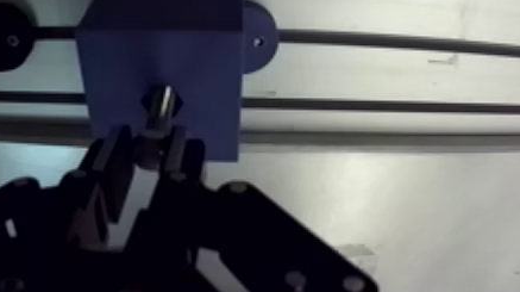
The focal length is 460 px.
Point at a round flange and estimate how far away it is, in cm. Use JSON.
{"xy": [260, 31], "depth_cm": 25.8}
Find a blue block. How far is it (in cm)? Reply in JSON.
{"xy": [160, 26], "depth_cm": 19.5}
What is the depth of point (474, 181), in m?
0.33
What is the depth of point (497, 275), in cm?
42.0
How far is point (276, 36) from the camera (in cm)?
26.0
